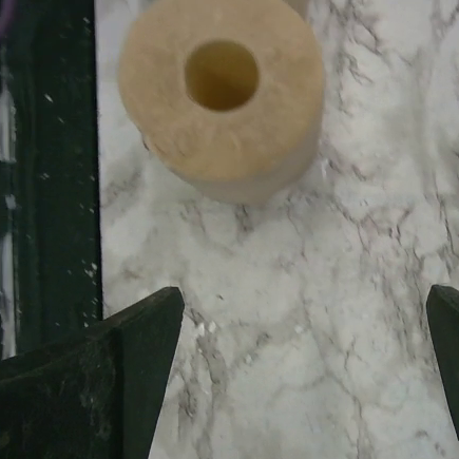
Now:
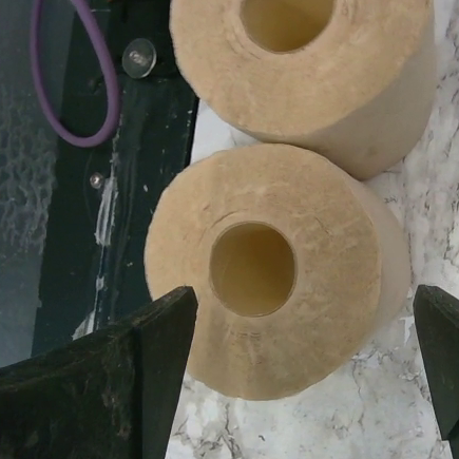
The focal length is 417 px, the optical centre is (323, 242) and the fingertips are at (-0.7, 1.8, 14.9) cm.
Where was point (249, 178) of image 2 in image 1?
[207, 6]
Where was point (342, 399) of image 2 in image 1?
[284, 240]
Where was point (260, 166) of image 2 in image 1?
out of view
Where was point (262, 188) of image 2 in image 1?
[219, 13]
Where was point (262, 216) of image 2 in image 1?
[224, 34]
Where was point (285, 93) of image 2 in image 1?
out of view
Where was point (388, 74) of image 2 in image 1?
out of view
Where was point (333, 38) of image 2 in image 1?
out of view
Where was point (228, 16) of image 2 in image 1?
out of view
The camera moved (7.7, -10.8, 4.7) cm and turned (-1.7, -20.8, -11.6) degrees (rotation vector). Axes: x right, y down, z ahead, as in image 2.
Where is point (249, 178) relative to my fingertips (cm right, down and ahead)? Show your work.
Match in image 1: (207, 6)
Lens distortion: small
Without the rotation = (207, 6) rotated by (1.7, 20.8, 11.6) degrees = (411, -11)
Disparity in y = -11 − 178 = -189 px
Pixels from centre = -11 − 242 = -253 px
Depth = (focal length × move down − pixels from centre × move ahead) / disparity = (417 × (-10.8) − (-253) × 4.7) / (-189) = (-4503.6 − (-1189.1)) / (-189) = -3314.5 / (-189) = 17.5 cm
Right of the camera = (x − centre x) × depth / focal length = (249 − 323) × 17.5 / 417 = -3.1 cm
Down from the camera = (y − centre y) × depth / focal length = (178 − 242) × 17.5 / 417 = -2.7 cm
Offset = (right, down, depth) − fingertips = (-3.1, -2.7, 17.5) − (-0.7, 1.8, 14.9) = (-2.4, -4.5, 2.6) cm
Would the fingertips close on that exact spot? no
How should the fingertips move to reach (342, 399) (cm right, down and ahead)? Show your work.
Match in image 1: (284, 240)
Lens distortion: small
Without the rotation = (284, 240) rotated by (1.7, 20.8, 11.6) degrees = (440, 235)
Disparity in y = 235 − 399 = -164 px
Pixels from centre = 235 − 242 = -7 px
Depth = (focal length × move down − pixels from centre × move ahead) / disparity = (417 × (-10.8) − (-7) × 4.7) / (-164) = (-4503.6 − (-32.9)) / (-164) = -4470.7 / (-164) = 27.3 cm
Right of the camera = (x − centre x) × depth / focal length = (342 − 323) × 27.3 / 417 = 1.2 cm
Down from the camera = (y − centre y) × depth / focal length = (399 − 242) × 27.3 / 417 = 10.3 cm
Offset = (right, down, depth) − fingertips = (1.2, 10.3, 27.3) − (-0.7, 1.8, 14.9) = (1.9, 8.5, 12.4) cm
Would the fingertips close on that exact spot? no
